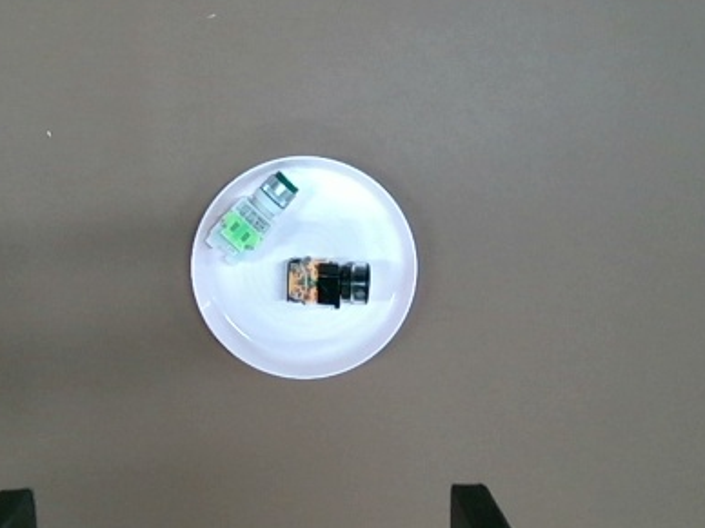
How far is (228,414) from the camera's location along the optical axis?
61.0 cm

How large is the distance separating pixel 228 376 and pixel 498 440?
9.47 inches

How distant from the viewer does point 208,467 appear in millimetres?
616

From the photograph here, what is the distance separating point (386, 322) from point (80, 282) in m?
0.263

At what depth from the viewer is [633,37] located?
1.908 feet

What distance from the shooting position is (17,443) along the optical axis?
0.604 meters

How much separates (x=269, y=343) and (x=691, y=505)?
15.49 inches

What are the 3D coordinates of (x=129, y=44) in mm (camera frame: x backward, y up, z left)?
(-560, 181, 184)

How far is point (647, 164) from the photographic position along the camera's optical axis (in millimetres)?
597

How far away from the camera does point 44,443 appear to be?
605 millimetres

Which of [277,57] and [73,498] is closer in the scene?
[277,57]

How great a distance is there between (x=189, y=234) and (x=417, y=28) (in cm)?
25.3

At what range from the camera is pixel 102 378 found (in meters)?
0.599

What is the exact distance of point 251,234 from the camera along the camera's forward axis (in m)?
0.559

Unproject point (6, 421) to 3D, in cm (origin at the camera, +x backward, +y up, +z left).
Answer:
(-60.1, -14.1, 30.7)

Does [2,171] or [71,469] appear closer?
[2,171]

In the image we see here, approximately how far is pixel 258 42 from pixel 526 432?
40.1 cm

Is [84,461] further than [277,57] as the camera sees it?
Yes

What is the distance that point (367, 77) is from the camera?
0.575 meters

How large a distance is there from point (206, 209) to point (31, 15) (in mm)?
216

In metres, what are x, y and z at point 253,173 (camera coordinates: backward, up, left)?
(-0.569, 0.074, 0.082)
